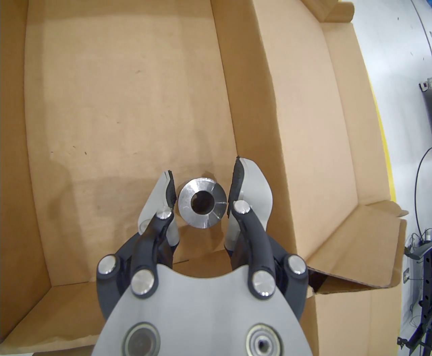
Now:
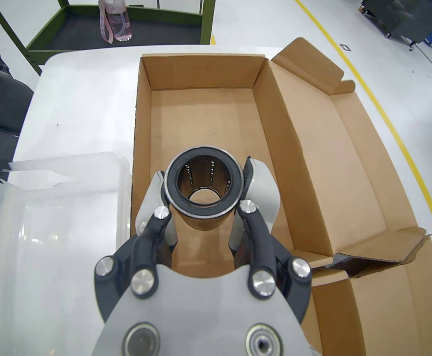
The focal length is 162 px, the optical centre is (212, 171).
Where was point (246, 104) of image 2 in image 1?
[197, 18]
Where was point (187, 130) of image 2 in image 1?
[90, 65]
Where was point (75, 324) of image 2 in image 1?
out of view
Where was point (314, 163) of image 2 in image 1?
[292, 130]
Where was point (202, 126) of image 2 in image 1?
[117, 57]
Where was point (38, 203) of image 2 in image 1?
out of view
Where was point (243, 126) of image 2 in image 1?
[190, 59]
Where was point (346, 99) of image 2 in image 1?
[340, 32]
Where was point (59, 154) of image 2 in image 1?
out of view
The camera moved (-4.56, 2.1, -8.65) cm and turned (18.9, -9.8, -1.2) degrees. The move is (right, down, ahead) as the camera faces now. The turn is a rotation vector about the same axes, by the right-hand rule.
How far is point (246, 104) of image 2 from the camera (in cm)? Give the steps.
Match in image 1: (197, 18)
Lens distortion: too large to triangulate
Depth by eye ~ 31.4 cm
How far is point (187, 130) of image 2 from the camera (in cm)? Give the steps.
Match in image 1: (90, 65)
Lens distortion: too large to triangulate
Depth by eye ~ 28.1 cm
